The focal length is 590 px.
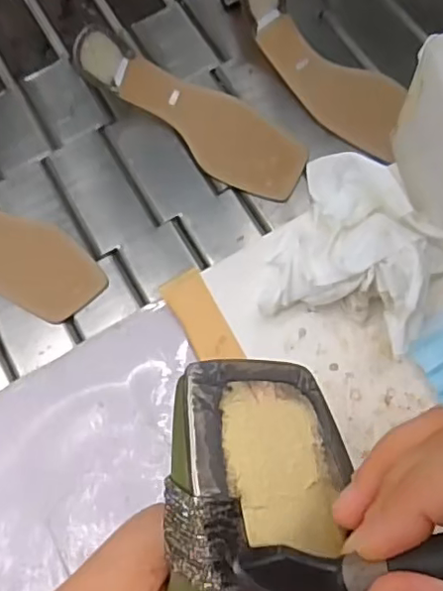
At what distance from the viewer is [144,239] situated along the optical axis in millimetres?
536

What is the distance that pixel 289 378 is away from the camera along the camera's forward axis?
0.241 metres

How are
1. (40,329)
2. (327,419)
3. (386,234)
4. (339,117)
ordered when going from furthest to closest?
1. (339,117)
2. (40,329)
3. (386,234)
4. (327,419)

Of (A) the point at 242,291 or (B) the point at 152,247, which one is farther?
(B) the point at 152,247

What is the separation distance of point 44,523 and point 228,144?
0.367 metres

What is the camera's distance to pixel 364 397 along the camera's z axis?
0.416 metres

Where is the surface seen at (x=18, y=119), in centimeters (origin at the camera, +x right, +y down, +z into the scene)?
(-20.4, -17.5, 60.4)

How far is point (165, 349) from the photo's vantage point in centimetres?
45.0

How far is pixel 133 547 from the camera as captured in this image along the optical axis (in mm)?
250

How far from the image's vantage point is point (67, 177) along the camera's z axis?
571mm

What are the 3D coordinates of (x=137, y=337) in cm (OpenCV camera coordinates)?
(-6.7, 3.4, 46.4)

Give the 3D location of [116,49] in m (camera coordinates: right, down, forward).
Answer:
(-0.096, -0.224, 0.557)

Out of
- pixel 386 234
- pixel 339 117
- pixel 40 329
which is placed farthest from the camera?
pixel 339 117

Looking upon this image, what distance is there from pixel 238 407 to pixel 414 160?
306 mm

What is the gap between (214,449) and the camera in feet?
0.687

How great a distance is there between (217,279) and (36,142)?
0.846ft

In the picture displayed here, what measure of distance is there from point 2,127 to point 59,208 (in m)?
0.118

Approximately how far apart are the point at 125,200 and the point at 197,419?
0.377 m

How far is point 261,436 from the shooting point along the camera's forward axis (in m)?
0.221

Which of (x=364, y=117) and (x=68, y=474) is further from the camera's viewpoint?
(x=364, y=117)

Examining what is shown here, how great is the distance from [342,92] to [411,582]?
495 millimetres

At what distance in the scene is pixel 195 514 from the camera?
199 millimetres

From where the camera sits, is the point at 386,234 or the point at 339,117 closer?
the point at 386,234
